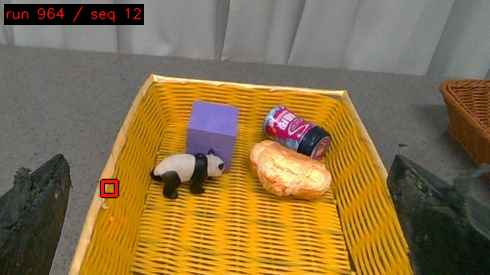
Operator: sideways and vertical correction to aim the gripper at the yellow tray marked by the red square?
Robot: left by 8.8 cm; down by 19.6 cm
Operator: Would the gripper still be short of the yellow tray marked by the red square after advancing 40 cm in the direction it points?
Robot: no
